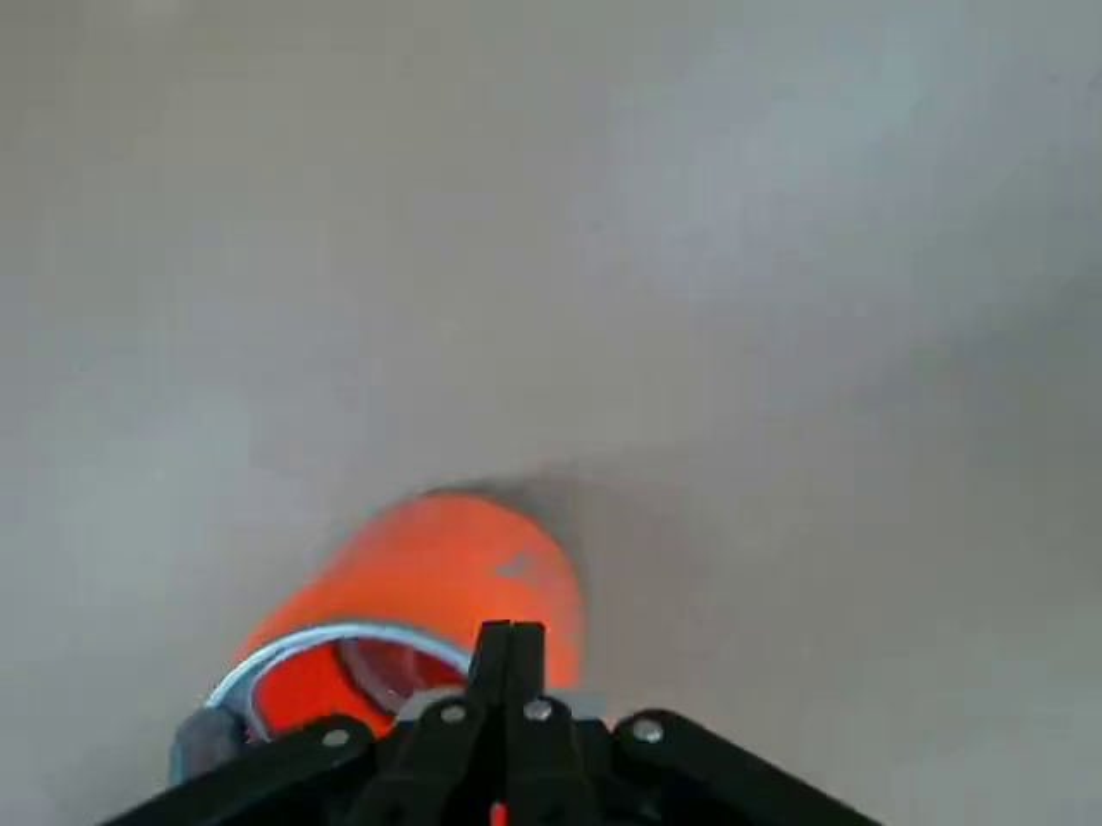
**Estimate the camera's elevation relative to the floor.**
477 mm

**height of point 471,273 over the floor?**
0 mm

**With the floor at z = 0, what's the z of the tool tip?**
330 mm

